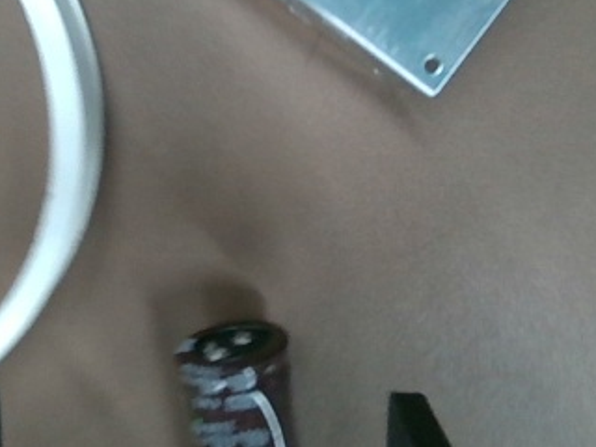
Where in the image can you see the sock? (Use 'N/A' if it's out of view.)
N/A

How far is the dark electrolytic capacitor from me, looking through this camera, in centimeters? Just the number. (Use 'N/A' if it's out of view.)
18.7

